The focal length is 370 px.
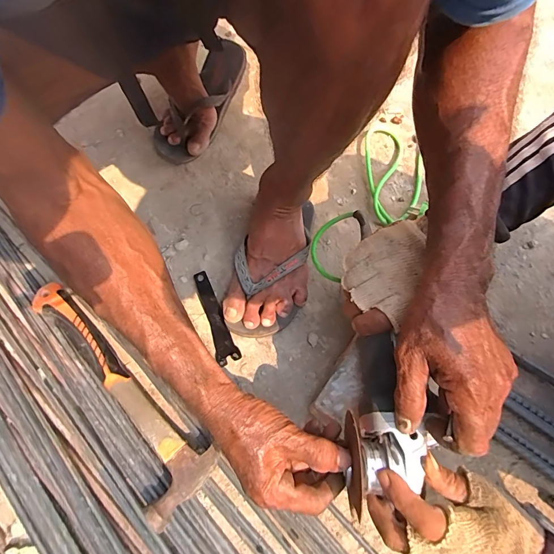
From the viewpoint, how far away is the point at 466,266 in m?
0.290

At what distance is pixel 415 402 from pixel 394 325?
0.076 m

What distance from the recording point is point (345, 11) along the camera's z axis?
161mm

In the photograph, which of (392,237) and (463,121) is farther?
(392,237)

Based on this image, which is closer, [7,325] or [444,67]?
[444,67]

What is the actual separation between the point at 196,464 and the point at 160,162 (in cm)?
48.7

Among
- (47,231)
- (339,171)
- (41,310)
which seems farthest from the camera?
(339,171)

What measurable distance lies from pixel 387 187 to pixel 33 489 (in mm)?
645

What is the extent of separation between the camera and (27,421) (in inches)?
17.26

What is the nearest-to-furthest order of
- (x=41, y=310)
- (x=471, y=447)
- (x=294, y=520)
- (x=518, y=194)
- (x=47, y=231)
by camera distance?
(x=471, y=447) → (x=47, y=231) → (x=518, y=194) → (x=294, y=520) → (x=41, y=310)

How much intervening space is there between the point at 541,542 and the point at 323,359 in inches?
10.43

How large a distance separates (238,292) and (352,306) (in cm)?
17.1

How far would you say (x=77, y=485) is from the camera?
0.409 m

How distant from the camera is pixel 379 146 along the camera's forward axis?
2.215 ft

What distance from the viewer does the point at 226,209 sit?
0.590m

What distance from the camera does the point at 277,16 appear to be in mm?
214

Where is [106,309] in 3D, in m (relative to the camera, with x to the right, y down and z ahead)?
(-0.147, 0.028, 0.316)

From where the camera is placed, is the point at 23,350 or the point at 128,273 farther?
the point at 23,350

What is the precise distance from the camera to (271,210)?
1.557 feet

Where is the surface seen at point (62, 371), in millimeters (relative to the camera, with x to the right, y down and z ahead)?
(-273, 120, 465)

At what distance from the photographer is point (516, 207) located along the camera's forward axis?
34.4cm

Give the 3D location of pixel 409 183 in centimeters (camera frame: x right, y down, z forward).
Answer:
(22.9, -16.2, 63.6)

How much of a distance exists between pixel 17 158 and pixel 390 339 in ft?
1.137
